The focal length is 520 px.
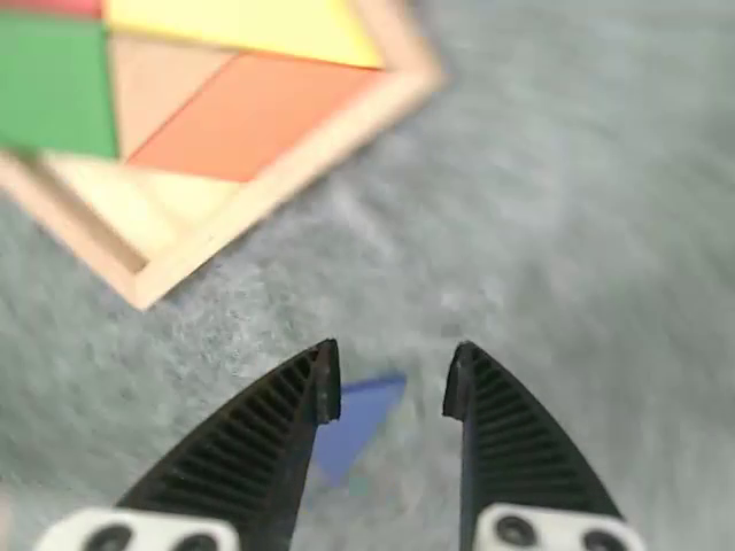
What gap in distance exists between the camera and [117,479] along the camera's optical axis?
239 mm

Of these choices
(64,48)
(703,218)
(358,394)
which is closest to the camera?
(64,48)

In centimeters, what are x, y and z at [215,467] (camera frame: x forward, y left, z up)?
(8.7, 2.4, -3.3)

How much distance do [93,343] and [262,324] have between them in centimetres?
6.7

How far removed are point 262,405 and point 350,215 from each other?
3.26 inches

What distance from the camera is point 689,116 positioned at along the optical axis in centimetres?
15.2

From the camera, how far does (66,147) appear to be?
154 millimetres

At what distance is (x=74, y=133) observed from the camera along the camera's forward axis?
0.152 m

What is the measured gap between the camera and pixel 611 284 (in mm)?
179

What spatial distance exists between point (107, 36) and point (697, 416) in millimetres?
243

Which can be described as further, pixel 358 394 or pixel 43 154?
pixel 358 394

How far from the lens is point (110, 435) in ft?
0.737

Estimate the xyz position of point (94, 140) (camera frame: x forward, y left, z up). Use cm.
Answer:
(15.3, 7.8, 3.7)

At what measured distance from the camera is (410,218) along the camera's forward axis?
0.170 meters

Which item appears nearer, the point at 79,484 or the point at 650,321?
the point at 650,321

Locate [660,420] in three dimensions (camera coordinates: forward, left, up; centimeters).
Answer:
(20.8, -11.8, -6.0)

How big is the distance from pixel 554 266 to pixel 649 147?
0.046m

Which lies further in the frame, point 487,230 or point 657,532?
point 657,532

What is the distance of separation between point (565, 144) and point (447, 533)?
0.187 meters

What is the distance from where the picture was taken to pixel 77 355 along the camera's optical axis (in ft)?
0.666

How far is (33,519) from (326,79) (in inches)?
10.32

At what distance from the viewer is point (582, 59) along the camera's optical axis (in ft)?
0.482

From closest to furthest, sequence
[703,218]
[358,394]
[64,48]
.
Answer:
[64,48], [703,218], [358,394]
